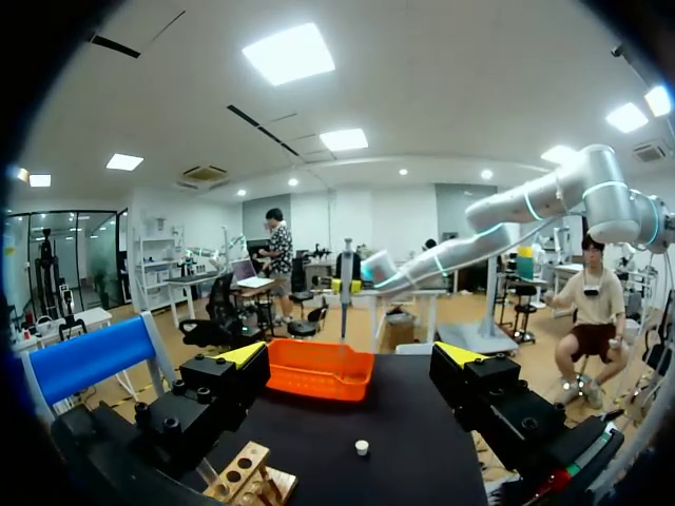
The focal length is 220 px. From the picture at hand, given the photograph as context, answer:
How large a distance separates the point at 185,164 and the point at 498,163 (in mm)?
5481

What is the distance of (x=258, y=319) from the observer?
2.655 m

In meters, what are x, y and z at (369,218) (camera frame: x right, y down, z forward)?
(0.505, -1.083, 5.283)

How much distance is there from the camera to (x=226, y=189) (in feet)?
14.105

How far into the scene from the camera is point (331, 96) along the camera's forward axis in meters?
1.807

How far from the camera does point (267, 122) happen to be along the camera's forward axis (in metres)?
2.165

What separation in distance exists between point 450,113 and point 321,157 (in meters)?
2.317

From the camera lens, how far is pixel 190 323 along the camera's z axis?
4.322 ft

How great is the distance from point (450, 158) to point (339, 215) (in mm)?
2997

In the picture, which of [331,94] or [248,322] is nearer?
[331,94]

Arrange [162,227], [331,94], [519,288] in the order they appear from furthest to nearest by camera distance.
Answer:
[162,227]
[519,288]
[331,94]

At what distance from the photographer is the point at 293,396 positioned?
47.2 centimetres

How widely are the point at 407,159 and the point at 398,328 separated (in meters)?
2.803

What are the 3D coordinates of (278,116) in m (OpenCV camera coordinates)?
(-0.800, -1.697, 2.078)

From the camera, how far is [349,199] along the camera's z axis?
5.336 metres

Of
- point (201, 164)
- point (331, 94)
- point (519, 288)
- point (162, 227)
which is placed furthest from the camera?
point (162, 227)

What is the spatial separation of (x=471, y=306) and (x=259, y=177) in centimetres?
463.0

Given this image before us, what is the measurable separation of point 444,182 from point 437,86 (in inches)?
144.76

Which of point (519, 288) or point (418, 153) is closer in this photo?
point (519, 288)

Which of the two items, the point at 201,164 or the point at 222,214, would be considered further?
the point at 222,214

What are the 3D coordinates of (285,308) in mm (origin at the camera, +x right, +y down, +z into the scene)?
(-879, 618, 2989)

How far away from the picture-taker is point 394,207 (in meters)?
5.174

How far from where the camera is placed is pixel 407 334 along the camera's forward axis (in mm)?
2207
